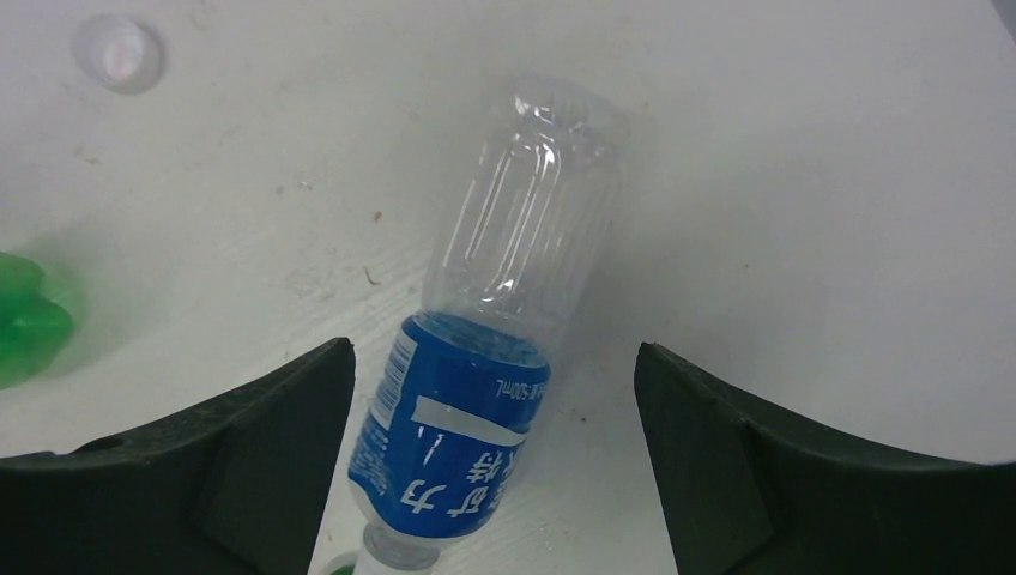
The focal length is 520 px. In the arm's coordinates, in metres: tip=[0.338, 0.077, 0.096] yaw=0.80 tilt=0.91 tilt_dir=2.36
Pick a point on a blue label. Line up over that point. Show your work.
Blue label: pixel (457, 400)
Spot straight below the gripper: (493, 343)
Offset right in the picture: about -0.012 m
Offset up in the picture: about -0.019 m
Picture right, in the arm's axes = (cos(yaw), sin(yaw)) = (cos(0.80), sin(0.80)) = (0.697, 0.717)
Picture up, in the arm's axes = (-sin(yaw), cos(yaw)) = (-0.717, 0.697)
Move = offset right * picture right + offset up * picture up = -0.012 * (0.697, 0.717) + (-0.019) * (-0.717, 0.697) = (0.005, -0.022) m
Target = tip + move = (0.338, 0.077) + (0.005, -0.022) = (0.343, 0.055) m
Distance to move = sqrt(0.005^2 + (-0.022)^2) = 0.023 m
Already lined up (within 0.02 m)? 0.023 >= 0.02, so no
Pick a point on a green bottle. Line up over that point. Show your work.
Green bottle: pixel (36, 322)
Spot straight below the gripper: (493, 343)
Offset right in the picture: about -0.189 m
Offset up in the picture: about 0.005 m
Picture right, in the arm's axes = (cos(yaw), sin(yaw)) = (cos(0.80), sin(0.80)) = (0.697, 0.717)
Picture up, in the arm's axes = (-sin(yaw), cos(yaw)) = (-0.717, 0.697)
Move = offset right * picture right + offset up * picture up = -0.189 * (0.697, 0.717) + 0.005 * (-0.717, 0.697) = (-0.135, -0.132) m
Target = tip + move = (0.338, 0.077) + (-0.135, -0.132) = (0.203, -0.055) m
Distance to move = sqrt((-0.135)^2 + (-0.132)^2) = 0.189 m
Already lined up (within 0.02 m)? 0.189 >= 0.02, so no
